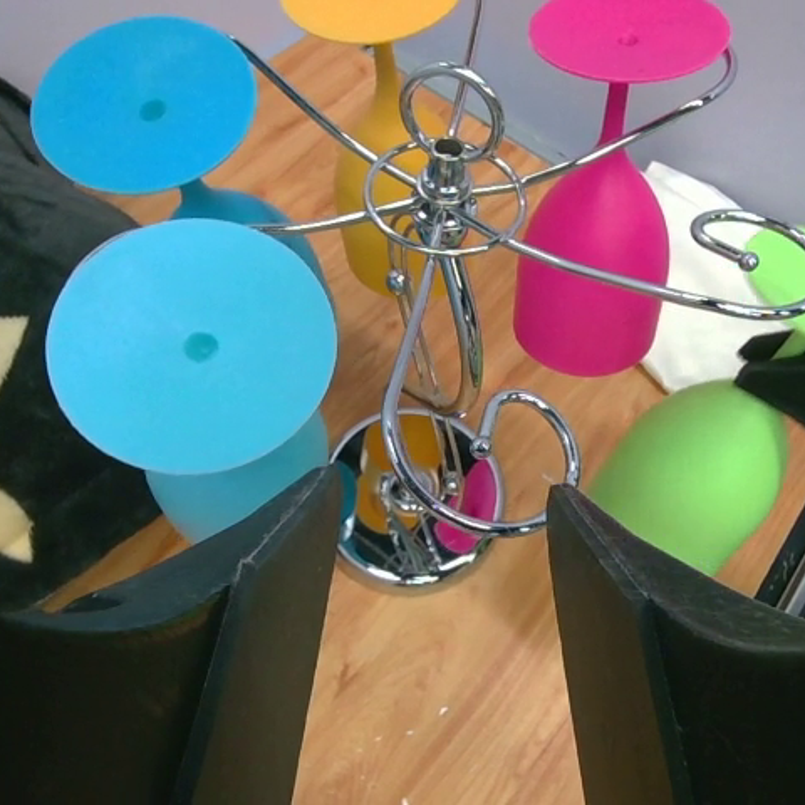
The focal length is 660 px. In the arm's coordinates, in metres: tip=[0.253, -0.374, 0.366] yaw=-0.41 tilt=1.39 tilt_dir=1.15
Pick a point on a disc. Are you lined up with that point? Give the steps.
Disc: at (193, 336)
Where the gripper would land if lowered vertically: (412, 683)
Error right in the image: about -0.069 m
Error up in the image: about 0.046 m
Image right, in the arm's axes = (cos(yaw), sin(yaw)) = (cos(-0.41), sin(-0.41)) = (0.917, -0.399)
Image up, in the arm's axes = (-sin(yaw), cos(yaw)) = (0.399, 0.917)
Move = error right * image right + error up * image up = -0.069 * (0.917, -0.399) + 0.046 * (0.399, 0.917) = (-0.045, 0.070) m
New position = tip + move = (0.253, -0.374) + (-0.045, 0.070) = (0.208, -0.304) m
Length of the move = sqrt((-0.045)^2 + 0.070^2) = 0.083 m
Lined up (within 0.02 m)? 0.083 >= 0.02, so no
